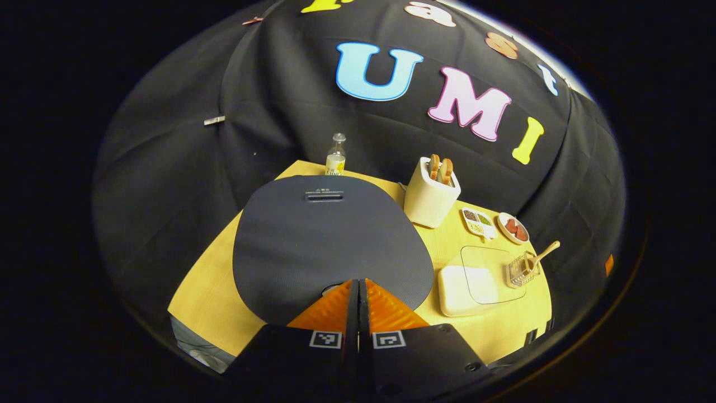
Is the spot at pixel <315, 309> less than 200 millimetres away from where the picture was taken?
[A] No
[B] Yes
B
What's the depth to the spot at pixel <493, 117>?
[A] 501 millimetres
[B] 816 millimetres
A
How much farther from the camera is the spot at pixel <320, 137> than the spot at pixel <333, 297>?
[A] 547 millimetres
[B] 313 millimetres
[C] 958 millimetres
A
